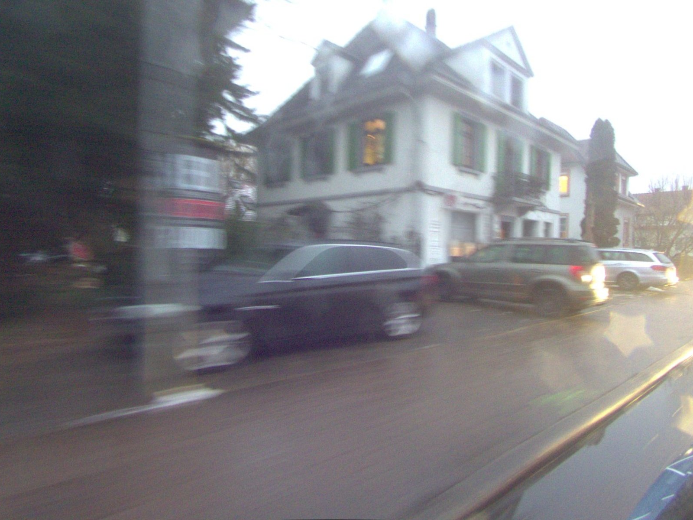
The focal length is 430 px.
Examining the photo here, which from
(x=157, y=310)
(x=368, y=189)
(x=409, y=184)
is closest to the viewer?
(x=157, y=310)

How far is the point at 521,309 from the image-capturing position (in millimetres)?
9790

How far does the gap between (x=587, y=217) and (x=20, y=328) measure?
23.5 m

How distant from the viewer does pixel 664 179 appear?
28.5 m

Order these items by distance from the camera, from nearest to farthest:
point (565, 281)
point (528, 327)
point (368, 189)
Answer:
1. point (528, 327)
2. point (565, 281)
3. point (368, 189)

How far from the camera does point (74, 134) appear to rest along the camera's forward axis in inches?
204

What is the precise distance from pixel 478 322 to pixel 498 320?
54cm

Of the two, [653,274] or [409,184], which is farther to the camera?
[653,274]

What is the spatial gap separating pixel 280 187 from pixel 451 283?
35.1ft

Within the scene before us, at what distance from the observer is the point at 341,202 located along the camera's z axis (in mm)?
16215

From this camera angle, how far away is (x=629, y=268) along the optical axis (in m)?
15.8

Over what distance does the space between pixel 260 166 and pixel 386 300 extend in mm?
15698

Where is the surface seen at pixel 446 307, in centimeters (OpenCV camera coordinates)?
(223, 100, 968)

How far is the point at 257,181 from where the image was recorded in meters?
20.5

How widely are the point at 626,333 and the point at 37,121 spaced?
9.46 m

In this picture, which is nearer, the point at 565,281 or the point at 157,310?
the point at 157,310

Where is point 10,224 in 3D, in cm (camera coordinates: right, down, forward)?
(-494, -51, 618)

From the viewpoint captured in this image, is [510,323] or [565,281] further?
[565,281]

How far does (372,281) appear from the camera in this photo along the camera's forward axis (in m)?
5.88

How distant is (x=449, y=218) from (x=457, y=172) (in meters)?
1.57

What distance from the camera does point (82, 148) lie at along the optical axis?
5.36 metres

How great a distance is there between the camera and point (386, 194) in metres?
14.5

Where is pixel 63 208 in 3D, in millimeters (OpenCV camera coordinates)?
(-4487, -782, 6704)
